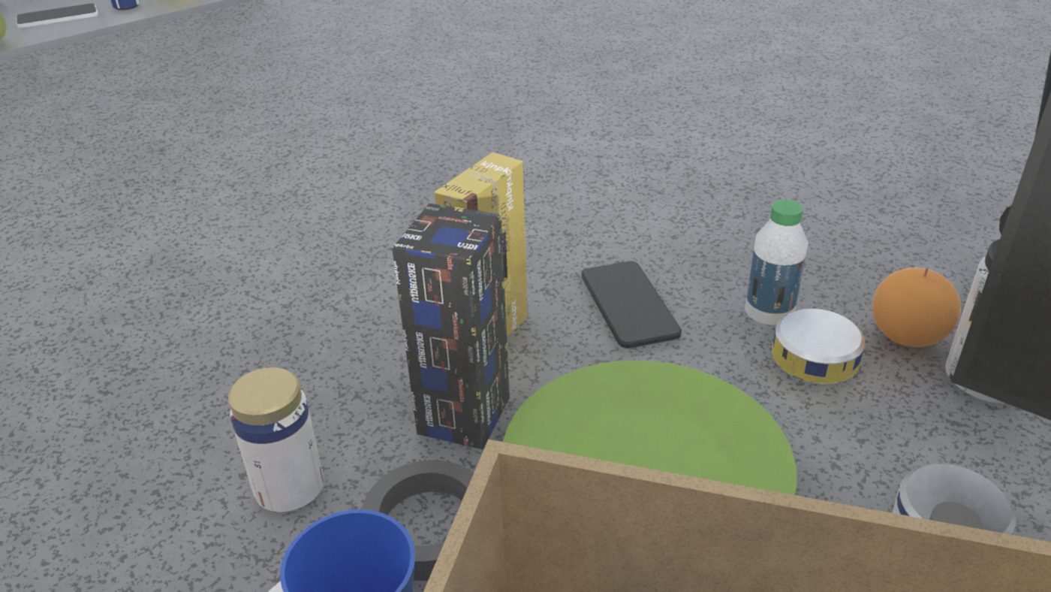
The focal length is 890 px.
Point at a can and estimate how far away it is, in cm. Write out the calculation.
Position in the image: (817, 346)
Opposite edges: (774, 336), (861, 357)
Apparent size = √((861 - 774)² + (357 - 336)²) = 89 px
True size ≈ 8.2 cm
Distance = focal length · true size / apparent size = 890 · 8.2 / 89 = 82.0 cm
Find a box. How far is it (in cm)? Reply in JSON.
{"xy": [454, 322], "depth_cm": 72.3}
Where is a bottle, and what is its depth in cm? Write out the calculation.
Position in the image: (777, 264)
Opposite edges: (766, 324), (789, 200)
Apparent size = √((789 - 766)² + (324 - 200)²) = 126 px
True size ≈ 13.5 cm
Distance = focal length · true size / apparent size = 890 · 13.5 / 126 = 95.4 cm
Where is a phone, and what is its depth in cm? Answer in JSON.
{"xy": [630, 305], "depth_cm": 96.0}
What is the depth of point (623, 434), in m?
0.809
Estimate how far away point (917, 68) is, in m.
1.493
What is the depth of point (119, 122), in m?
1.395
